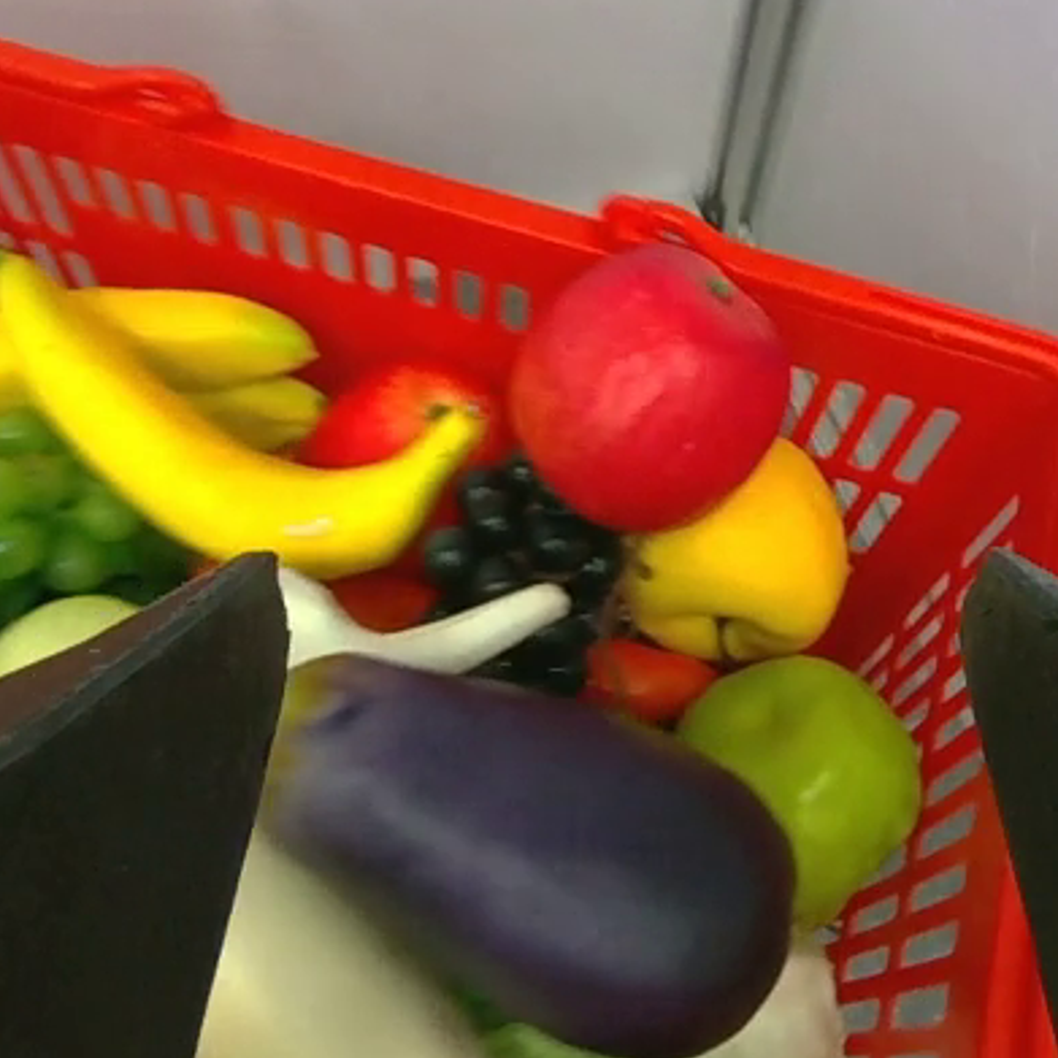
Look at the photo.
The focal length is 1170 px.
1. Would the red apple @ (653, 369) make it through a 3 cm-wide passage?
nope
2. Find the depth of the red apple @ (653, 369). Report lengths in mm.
297 mm
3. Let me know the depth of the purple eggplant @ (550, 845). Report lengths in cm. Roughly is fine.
25 cm
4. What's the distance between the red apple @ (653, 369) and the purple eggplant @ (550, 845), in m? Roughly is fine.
0.12 m
